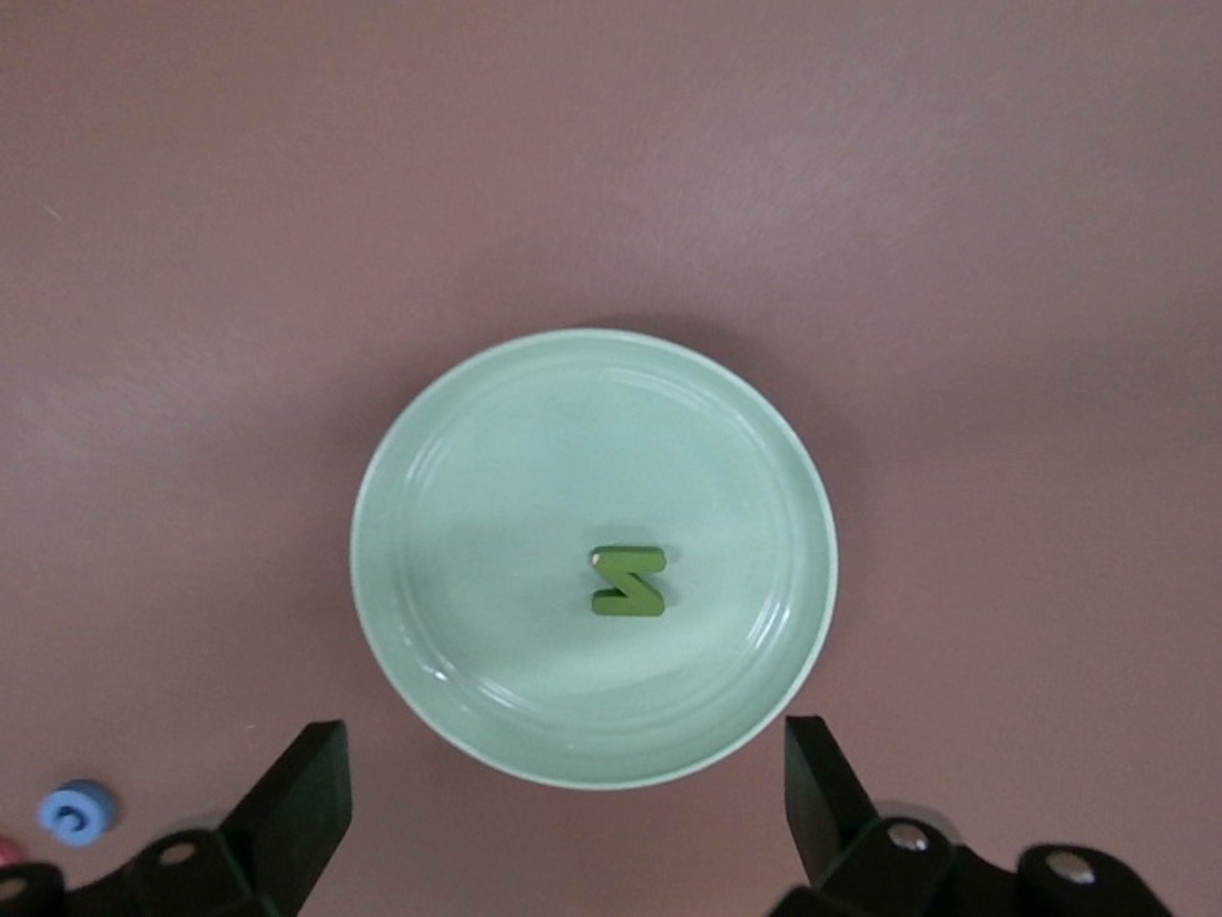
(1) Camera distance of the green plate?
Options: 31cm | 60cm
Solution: 31cm
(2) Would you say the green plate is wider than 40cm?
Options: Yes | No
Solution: No
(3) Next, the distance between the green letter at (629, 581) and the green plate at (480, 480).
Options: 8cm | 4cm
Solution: 8cm
